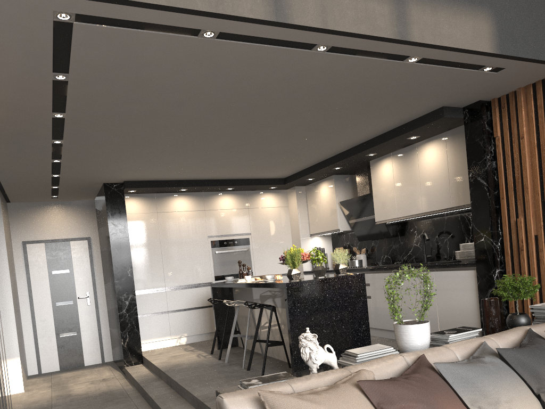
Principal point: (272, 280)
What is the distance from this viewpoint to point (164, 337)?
6967 mm

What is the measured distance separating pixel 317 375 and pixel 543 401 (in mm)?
1105

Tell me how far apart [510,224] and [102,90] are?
3629mm

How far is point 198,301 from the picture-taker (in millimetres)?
7195

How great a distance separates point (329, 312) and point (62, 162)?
10.7 ft

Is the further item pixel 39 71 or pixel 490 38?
pixel 490 38

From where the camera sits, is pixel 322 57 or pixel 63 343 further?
pixel 63 343

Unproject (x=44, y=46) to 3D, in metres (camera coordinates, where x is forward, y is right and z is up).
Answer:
(2.53, -1.24, 1.27)

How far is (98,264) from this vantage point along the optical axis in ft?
24.9

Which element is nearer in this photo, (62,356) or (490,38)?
(490,38)

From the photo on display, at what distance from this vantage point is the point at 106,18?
7.67 ft

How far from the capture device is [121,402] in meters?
5.08

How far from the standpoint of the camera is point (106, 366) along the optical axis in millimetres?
7234

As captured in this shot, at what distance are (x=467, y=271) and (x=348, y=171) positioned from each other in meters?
2.68

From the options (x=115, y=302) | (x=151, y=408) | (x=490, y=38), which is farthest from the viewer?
(x=115, y=302)

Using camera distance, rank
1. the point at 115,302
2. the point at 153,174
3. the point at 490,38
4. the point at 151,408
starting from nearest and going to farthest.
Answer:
the point at 490,38
the point at 151,408
the point at 153,174
the point at 115,302

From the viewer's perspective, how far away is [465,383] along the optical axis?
2.14 metres

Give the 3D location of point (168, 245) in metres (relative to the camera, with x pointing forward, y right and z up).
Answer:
(7.00, -1.56, 0.53)

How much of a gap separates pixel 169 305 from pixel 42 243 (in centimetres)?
223

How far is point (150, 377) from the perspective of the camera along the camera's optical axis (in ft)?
18.4

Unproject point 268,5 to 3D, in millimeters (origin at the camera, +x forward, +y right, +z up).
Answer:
(2499, -21, 1476)

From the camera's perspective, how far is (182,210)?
7.10 m

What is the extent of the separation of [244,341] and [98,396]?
75.5 inches
